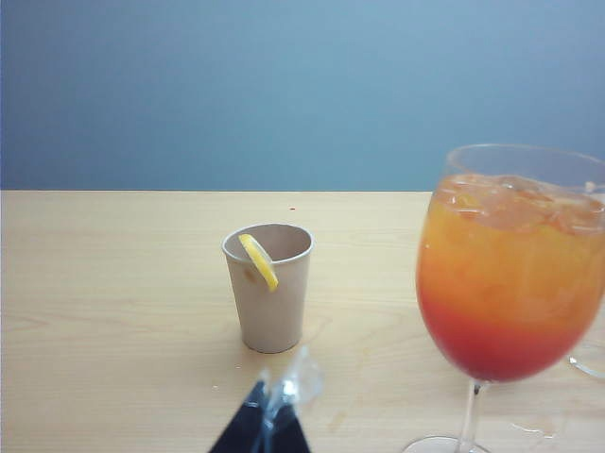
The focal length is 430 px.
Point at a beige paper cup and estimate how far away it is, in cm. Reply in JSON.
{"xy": [270, 303], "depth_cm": 33.8}
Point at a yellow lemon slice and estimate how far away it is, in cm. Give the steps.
Position in the image: (258, 261)
Opposite edges: (244, 233), (277, 286)
Size in pixels = sqrt((277 - 244)^2 + (286 - 233)^2) = 62 px
Actual size ≈ 4.7 cm
Distance from the camera = focal length * actual size / size in pixels = 430 * 4.7 / 62 = 32.6 cm
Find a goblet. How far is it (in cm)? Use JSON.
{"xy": [510, 283], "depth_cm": 16.0}
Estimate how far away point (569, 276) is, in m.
0.15
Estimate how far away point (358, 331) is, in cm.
39.3
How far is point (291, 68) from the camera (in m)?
0.66
